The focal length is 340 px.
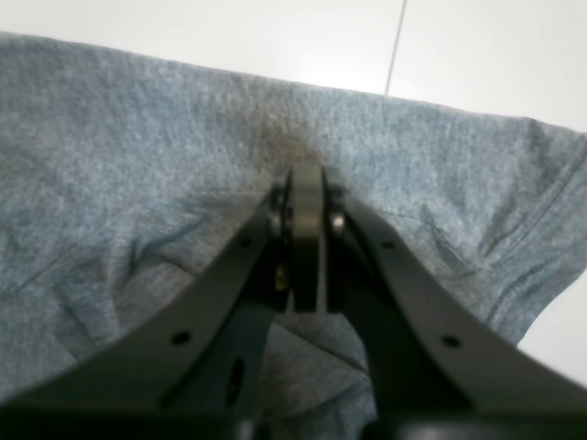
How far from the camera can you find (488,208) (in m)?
0.174

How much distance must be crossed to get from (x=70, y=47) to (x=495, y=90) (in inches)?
8.74

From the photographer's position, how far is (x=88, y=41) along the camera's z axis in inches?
7.31

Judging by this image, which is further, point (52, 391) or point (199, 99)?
point (199, 99)

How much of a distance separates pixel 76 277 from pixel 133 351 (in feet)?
0.496

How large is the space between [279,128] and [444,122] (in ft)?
0.291

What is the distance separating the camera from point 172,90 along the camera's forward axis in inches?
6.80

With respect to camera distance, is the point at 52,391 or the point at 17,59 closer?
the point at 52,391

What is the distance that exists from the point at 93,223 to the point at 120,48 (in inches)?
3.72

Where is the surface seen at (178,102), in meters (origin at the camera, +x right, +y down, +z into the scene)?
(-0.058, -0.059, 0.173)

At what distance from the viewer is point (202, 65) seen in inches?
6.83

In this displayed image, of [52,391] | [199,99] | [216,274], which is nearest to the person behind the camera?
[52,391]

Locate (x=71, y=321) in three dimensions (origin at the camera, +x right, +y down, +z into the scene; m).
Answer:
(-0.116, 0.053, 0.183)

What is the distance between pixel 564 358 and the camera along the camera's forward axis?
17.6cm

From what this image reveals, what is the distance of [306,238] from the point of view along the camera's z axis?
90mm

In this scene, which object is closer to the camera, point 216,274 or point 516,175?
point 216,274

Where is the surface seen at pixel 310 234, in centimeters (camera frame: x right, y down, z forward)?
(0.5, 0.4, 9.0)

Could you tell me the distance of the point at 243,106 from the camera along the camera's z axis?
0.171 m

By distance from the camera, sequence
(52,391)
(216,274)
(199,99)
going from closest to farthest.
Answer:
(52,391) < (216,274) < (199,99)

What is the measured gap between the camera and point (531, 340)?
6.94 inches

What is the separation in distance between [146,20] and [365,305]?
0.190 metres

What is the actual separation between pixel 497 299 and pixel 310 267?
0.138m

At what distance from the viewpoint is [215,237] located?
17.8 cm
